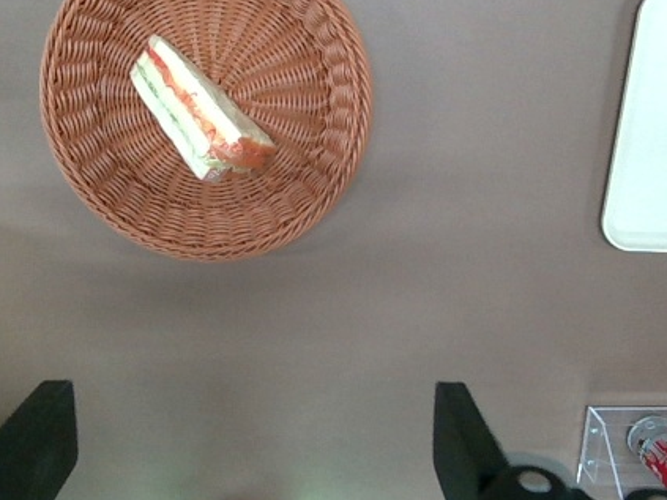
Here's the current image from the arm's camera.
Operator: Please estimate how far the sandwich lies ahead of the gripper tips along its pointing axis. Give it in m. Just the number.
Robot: 0.348
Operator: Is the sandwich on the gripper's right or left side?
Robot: left
